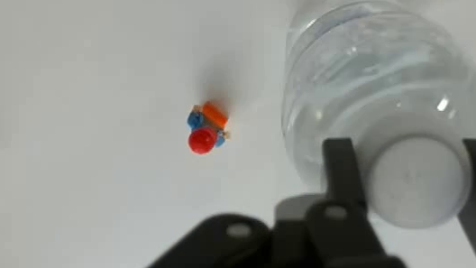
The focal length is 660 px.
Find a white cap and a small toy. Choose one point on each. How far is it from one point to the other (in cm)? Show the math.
White cap: at (416, 173), depth ≈ 16.5 cm
Small toy: at (207, 119), depth ≈ 34.0 cm
Difference in the image plane ≈ 7.5 cm
Depth difference = 34.0 - 16.5 = 17.5 cm
Distance = √(difference in the image plane² + depth difference²) = √(7.5² + 17.5²) = 19.0 cm
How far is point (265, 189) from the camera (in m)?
0.37
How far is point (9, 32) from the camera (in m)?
0.35
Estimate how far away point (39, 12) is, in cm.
34.6
